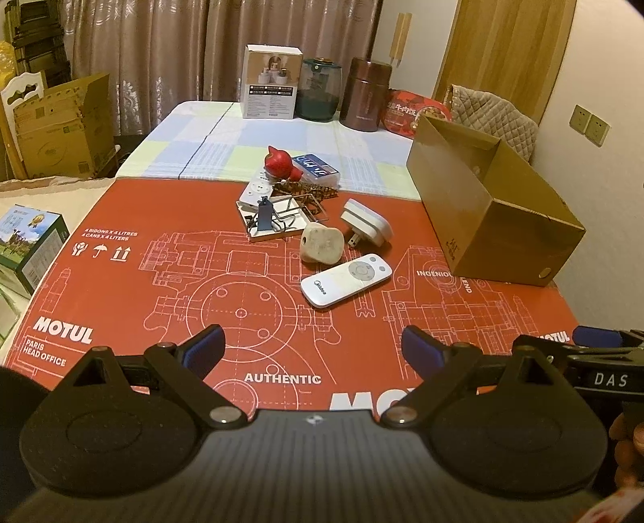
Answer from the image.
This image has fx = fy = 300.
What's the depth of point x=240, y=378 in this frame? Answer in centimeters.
around 24.6 centimeters
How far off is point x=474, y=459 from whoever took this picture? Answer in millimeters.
around 41 millimeters
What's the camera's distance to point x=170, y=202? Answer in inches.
around 16.5 inches
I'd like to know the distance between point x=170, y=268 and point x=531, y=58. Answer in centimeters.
around 120.6 centimeters
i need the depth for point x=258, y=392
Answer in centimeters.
around 24.0 centimeters
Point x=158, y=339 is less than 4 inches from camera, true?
no
